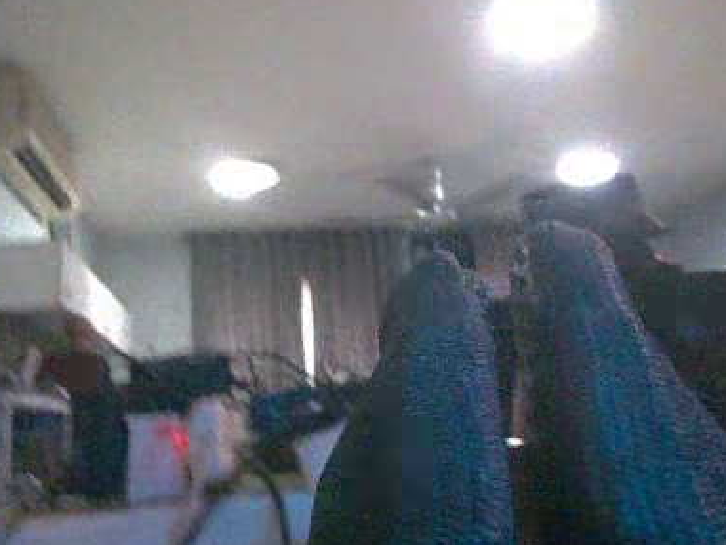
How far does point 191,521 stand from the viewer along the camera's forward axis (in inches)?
19.90

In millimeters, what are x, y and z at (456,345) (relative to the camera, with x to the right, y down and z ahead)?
(9, 7, 72)

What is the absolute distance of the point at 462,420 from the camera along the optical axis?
6.4cm

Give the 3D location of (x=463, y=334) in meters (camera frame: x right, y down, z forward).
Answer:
(0.010, 0.006, 0.074)

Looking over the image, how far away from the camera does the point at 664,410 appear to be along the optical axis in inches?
2.41

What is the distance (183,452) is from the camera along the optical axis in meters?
0.570

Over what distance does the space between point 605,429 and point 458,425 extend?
12 mm

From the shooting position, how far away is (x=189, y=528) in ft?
1.646

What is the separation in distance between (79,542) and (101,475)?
0.076 meters

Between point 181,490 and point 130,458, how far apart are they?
1.89 inches

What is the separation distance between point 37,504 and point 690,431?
557mm

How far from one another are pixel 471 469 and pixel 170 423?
21.79 inches

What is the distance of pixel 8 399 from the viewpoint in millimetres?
990

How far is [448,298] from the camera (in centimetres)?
7.9

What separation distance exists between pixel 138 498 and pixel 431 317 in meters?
0.545

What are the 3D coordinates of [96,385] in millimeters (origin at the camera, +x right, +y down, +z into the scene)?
(-201, 86, 601)

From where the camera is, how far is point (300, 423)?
54.5 cm

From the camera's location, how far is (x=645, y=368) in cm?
6.5
